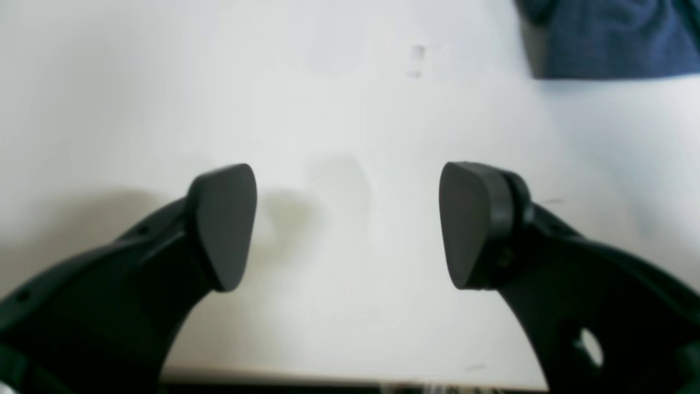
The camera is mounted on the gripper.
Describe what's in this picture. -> A wrist-camera view shows two dark gripper fingers over a mostly bare, glossy white surface, with a piece of navy cloth at the top right.
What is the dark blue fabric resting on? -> The dark blue fabric is on the white tabletop.
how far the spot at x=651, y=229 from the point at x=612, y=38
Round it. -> 5 in
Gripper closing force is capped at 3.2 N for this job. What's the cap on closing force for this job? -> The closing force is capped at 3.2 N.
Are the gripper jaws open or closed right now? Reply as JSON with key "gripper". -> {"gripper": "open"}
